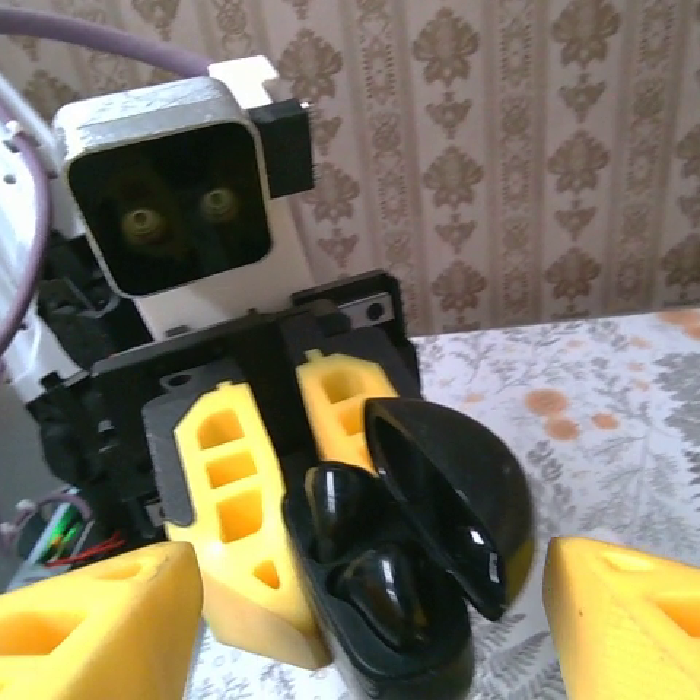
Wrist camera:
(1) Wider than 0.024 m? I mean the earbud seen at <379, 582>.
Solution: no
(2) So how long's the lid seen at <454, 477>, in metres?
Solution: 0.038 m
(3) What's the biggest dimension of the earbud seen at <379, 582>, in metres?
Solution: 0.015 m
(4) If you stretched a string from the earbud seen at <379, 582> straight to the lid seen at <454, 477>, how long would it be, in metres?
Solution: 0.021 m
